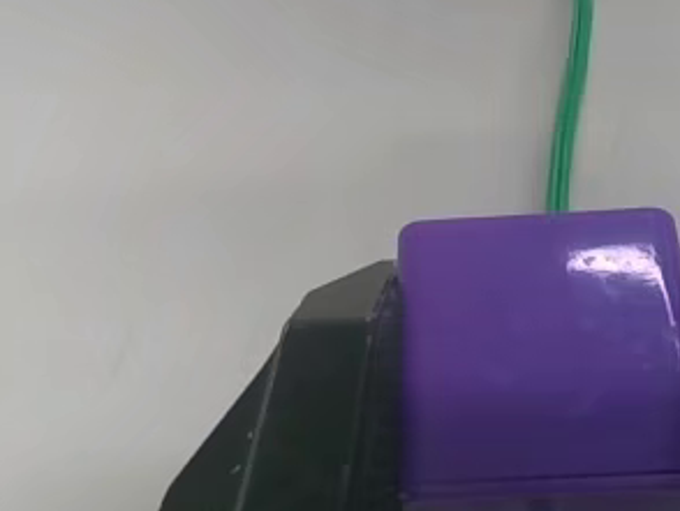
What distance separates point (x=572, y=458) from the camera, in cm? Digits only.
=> 7.7
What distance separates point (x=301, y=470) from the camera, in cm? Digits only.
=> 6.5
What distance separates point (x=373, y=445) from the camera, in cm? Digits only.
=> 7.1
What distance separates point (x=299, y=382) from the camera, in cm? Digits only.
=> 7.3
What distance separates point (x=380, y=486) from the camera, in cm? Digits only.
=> 7.3
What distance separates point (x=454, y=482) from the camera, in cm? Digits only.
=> 7.9
